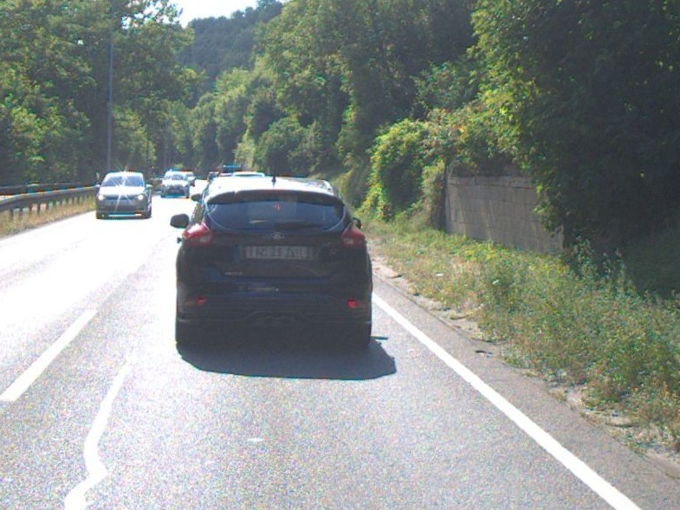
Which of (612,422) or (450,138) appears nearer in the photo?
(612,422)

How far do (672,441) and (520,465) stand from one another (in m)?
1.41

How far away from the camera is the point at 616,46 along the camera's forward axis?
1758 cm

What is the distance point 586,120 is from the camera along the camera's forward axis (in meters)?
18.1

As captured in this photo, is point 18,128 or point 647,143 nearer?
point 647,143

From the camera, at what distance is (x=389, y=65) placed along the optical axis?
56.4 metres

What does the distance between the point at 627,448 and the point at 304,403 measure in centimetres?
222

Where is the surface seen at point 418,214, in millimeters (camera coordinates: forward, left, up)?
(35220, -1962, 989)

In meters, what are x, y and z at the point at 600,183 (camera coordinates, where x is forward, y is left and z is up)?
(18.06, -3.33, 0.88)

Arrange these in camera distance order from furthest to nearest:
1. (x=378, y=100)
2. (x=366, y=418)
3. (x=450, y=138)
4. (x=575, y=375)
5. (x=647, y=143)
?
(x=378, y=100)
(x=450, y=138)
(x=647, y=143)
(x=575, y=375)
(x=366, y=418)

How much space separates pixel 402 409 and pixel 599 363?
2271 millimetres

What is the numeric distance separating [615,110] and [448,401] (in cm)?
919

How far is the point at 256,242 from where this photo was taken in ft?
38.8

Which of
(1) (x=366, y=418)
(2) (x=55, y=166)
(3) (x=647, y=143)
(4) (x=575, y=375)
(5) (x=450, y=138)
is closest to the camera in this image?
(1) (x=366, y=418)

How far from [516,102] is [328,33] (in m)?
36.8

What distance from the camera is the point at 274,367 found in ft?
36.5

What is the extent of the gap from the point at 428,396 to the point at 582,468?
2.59 metres

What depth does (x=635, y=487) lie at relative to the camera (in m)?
7.26

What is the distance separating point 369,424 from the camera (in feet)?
28.8

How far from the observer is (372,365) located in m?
11.5

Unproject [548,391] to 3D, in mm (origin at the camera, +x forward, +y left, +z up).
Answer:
(10220, -1499, -934)

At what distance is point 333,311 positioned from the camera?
11.9 m

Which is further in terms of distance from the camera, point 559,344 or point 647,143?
point 647,143
